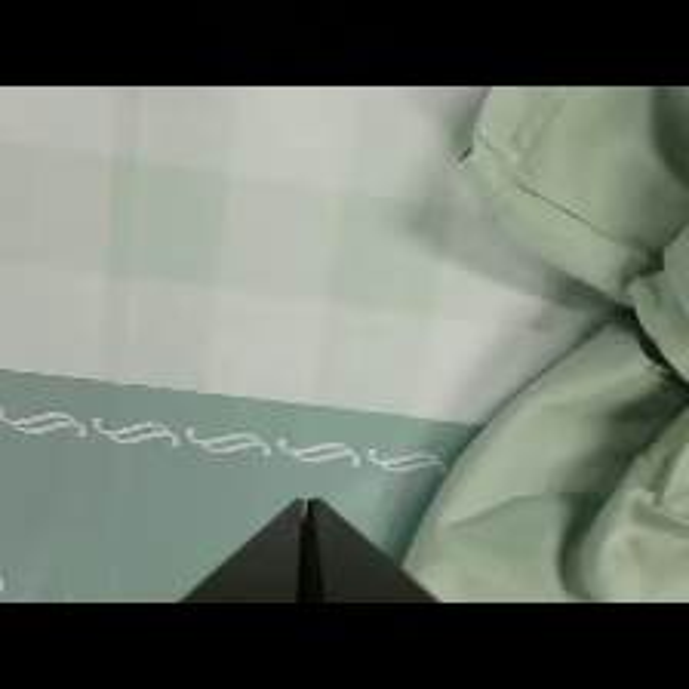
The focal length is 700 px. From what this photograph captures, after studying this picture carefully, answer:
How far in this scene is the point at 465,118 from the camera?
0.851ft

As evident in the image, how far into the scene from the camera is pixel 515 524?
0.298m

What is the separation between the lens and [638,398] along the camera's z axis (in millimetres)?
280

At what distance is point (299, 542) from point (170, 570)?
0.162 meters

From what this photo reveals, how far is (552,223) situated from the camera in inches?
10.23

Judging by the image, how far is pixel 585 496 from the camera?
0.973 ft

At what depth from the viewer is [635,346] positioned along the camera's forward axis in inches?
10.66

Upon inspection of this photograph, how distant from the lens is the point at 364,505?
303mm

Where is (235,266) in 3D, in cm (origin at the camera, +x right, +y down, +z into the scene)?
(-2.4, -4.5, 27.0)

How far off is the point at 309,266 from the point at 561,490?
0.141 m

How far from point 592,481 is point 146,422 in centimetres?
18.7

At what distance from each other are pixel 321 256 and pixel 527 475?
0.124m

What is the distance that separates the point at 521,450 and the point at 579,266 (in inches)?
3.01

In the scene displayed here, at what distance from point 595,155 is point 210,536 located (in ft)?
0.697

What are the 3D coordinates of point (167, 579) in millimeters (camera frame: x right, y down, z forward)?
(-57, 86, 308)

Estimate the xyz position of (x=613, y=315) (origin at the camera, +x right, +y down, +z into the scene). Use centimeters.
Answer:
(12.7, -2.7, 28.6)

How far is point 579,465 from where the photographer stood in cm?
29.2

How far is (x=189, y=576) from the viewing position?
307mm
